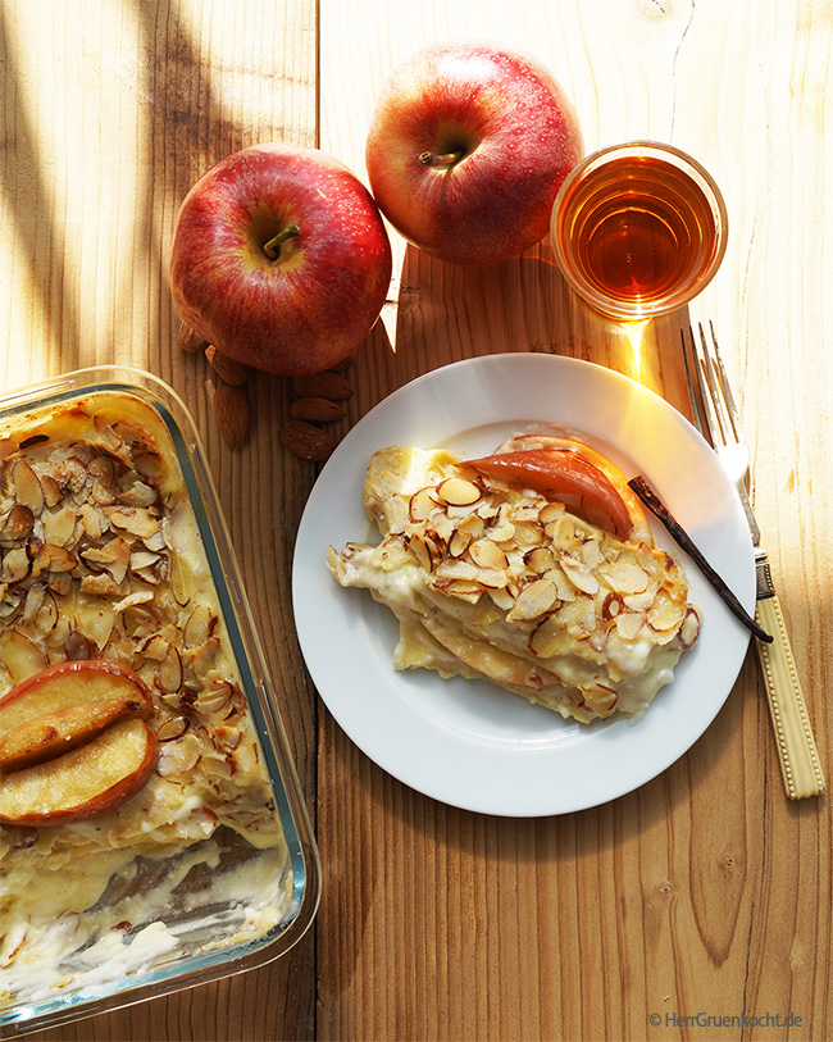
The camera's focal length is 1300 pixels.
the white ceramic plate span across	6.9 inches
the slice of apple lasagna near (523, 573) width (real)	3.8 inches
length of the silver fork	7.3 inches
the red apple near (281, 259) width estimate	3.2 inches
width of the second red apple near (470, 150)	3.1 inches
the caramelized apple slice near (573, 482) width (real)	0.8 inches
